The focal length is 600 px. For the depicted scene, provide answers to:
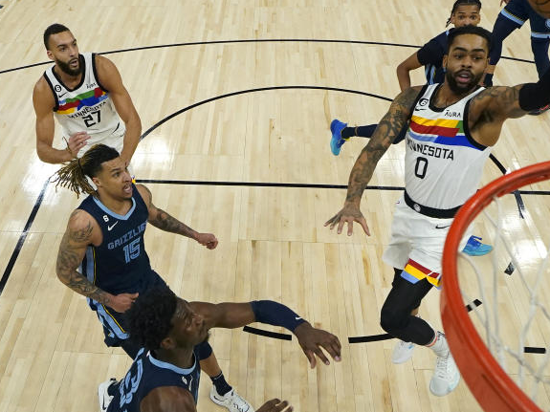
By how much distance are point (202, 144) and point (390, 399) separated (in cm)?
298

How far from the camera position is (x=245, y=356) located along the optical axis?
3710 millimetres

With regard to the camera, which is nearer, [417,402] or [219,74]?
[417,402]

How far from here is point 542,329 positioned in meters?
3.70

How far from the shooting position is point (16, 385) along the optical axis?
3.63 meters

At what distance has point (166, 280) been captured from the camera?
4.22m

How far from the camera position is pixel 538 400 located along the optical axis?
319 centimetres

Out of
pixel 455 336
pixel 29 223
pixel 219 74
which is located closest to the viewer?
pixel 455 336

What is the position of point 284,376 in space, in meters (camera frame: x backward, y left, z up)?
(-3.58, -0.06, -1.02)

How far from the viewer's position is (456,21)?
12.9 ft

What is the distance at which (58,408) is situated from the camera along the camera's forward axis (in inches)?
137

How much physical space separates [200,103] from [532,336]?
3.83m

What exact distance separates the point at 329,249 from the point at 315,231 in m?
0.22

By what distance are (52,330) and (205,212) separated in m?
1.41

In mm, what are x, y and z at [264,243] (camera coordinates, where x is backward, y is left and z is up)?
(-4484, 73, -277)

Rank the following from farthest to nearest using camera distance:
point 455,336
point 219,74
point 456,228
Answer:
point 219,74, point 456,228, point 455,336

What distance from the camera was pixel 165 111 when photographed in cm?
596

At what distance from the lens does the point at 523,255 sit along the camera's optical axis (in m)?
4.22

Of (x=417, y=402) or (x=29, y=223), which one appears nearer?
(x=417, y=402)

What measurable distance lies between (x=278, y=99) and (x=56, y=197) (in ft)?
7.57

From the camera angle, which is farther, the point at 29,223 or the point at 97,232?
the point at 29,223

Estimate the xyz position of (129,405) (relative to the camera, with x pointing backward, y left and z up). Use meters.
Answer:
(-2.39, 0.56, -0.78)

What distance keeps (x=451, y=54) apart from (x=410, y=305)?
52.3 inches
